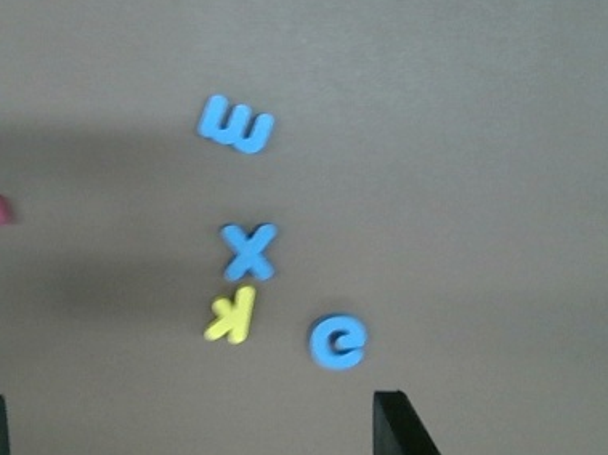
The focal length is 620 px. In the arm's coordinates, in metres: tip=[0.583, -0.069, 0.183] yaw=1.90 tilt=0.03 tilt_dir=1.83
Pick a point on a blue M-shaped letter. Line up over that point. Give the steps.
Blue M-shaped letter: pixel (226, 133)
Going straight down, the gripper lands at: (201, 243)
Offset right in the image: about 0.015 m
Offset up in the image: about 0.063 m
Image right, in the arm's axes = (cos(yaw), sin(yaw)) = (cos(1.90), sin(1.90)) = (-0.323, 0.946)
Image up, in the arm's axes = (-sin(yaw), cos(yaw)) = (-0.946, -0.323)
Move = offset right * image right + offset up * image up = 0.015 * (-0.323, 0.946) + 0.063 * (-0.946, -0.323) = (-0.064, -0.006) m
New position = tip + move = (0.583, -0.069) + (-0.064, -0.006) = (0.519, -0.075) m
Distance to move = sqrt((-0.064)^2 + (-0.006)^2) = 0.064 m
Lined up already (within 0.02 m)? 0.064 >= 0.02, so no
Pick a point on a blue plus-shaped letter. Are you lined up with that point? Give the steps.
Blue plus-shaped letter: pixel (249, 247)
Going straight down, the gripper lands at: (201, 243)
Offset right in the image: about 0.027 m
Offset up in the image: about -0.002 m
Image right, in the arm's axes = (cos(yaw), sin(yaw)) = (cos(1.90), sin(1.90)) = (-0.323, 0.946)
Image up, in the arm's axes = (-sin(yaw), cos(yaw)) = (-0.946, -0.323)
Move = offset right * image right + offset up * image up = 0.027 * (-0.323, 0.946) + (-0.002) * (-0.946, -0.323) = (-0.007, 0.026) m
New position = tip + move = (0.583, -0.069) + (-0.007, 0.026) = (0.576, -0.043) m
Distance to move = sqrt((-0.007)^2 + 0.026^2) = 0.027 m
Lined up (within 0.02 m)? 0.027 >= 0.02, so no
